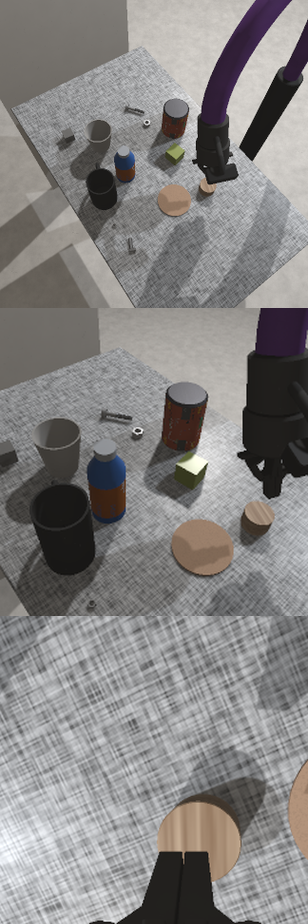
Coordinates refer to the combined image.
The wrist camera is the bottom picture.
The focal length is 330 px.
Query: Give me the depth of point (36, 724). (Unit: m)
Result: 0.223 metres.
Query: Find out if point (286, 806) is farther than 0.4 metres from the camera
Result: No.
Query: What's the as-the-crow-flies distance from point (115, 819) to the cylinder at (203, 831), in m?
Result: 0.066 metres.
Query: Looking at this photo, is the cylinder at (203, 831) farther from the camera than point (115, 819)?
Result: No.
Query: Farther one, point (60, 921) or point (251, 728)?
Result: Point (60, 921).
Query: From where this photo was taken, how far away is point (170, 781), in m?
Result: 0.204 metres.
